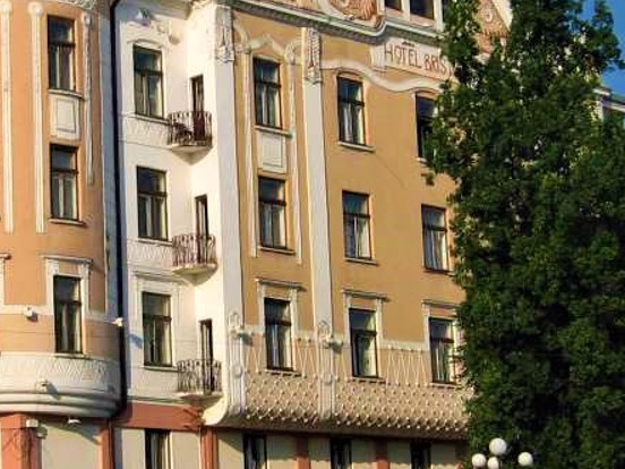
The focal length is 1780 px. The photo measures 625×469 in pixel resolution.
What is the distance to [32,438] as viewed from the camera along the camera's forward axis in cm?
4375

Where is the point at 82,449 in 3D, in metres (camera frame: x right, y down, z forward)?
(-5.85, 5.45, 45.06)

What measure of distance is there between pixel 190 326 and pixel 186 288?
1.06m

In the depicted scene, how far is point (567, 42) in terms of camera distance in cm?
4440

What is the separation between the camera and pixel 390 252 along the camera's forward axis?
2097 inches

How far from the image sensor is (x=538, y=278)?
41.4 meters

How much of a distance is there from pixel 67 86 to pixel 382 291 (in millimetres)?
12027

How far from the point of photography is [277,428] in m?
49.1

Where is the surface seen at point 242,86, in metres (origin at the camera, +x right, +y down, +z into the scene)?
(-1.94, -4.12, 49.72)

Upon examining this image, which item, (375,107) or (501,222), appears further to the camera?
(375,107)

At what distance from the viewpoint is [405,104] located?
5464 cm

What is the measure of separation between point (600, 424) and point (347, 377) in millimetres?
10807

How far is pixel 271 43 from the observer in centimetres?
5067

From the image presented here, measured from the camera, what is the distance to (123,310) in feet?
154

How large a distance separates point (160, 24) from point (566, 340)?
15.4 metres

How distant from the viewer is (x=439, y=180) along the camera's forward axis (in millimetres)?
55320

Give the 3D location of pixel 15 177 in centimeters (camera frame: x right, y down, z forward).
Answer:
(-747, -144, 4457)

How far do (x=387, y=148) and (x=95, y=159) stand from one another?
1084cm

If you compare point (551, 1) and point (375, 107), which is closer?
point (551, 1)

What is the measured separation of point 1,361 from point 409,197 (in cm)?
1561
